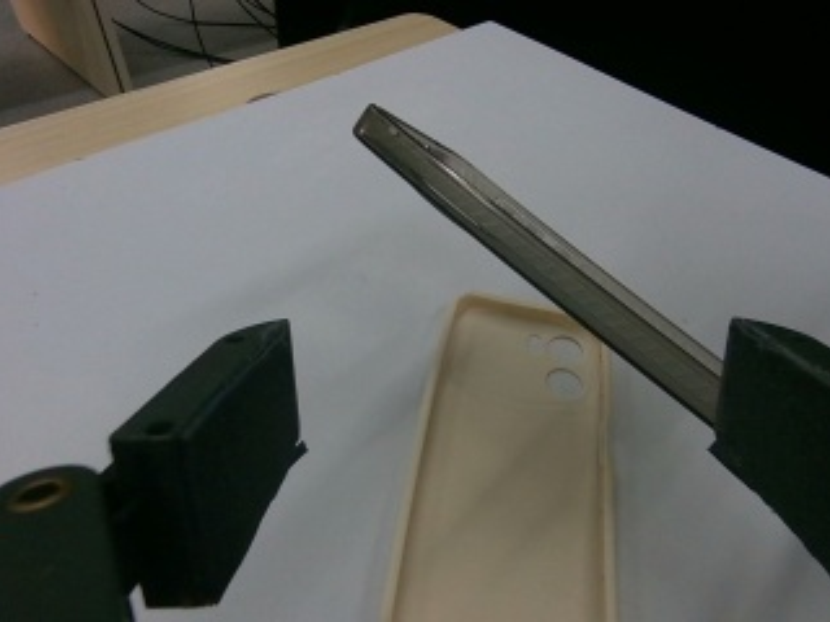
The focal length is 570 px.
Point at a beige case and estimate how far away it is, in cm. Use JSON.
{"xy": [504, 537], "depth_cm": 21.7}
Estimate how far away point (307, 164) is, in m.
0.362
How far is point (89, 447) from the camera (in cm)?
21.9
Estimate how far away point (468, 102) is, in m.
0.442
